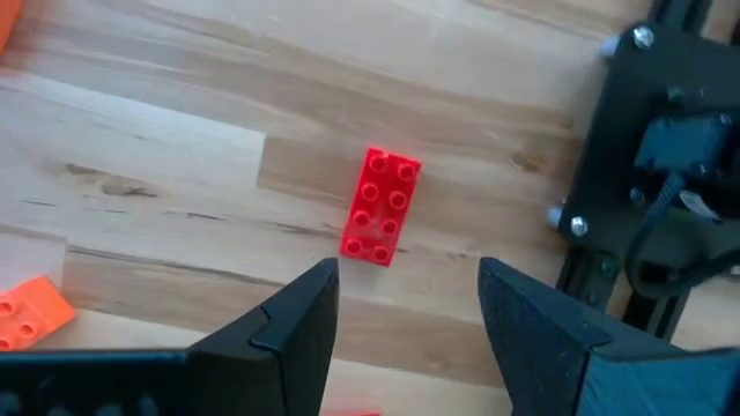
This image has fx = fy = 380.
- What's the actual width across the red block seen at (386,184)? Report lengths in centimeters. A rough figure will do.
- For the red block seen at (386,184), the width is 3 centimetres.
- How long is the red block seen at (386,184) from one end to the other? Report lengths in centimeters. A rough figure will do.
- End to end, the red block seen at (386,184) spans about 6 centimetres.
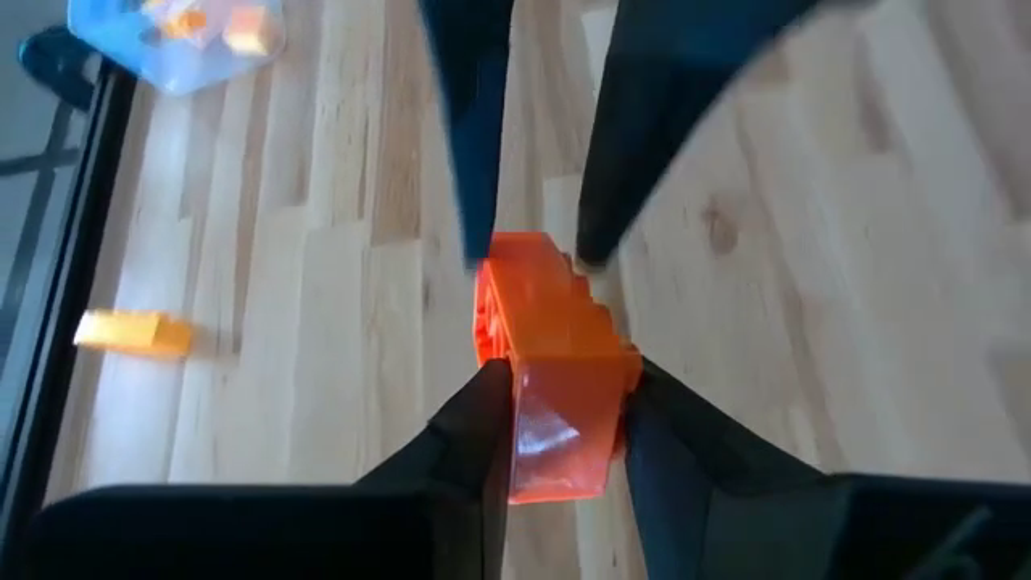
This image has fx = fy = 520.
- What's the actual width across the yellow-orange block seen at (137,332)? Report lengths in centimeters. A rough figure will do.
- For the yellow-orange block seen at (137,332), the width is 3 centimetres.
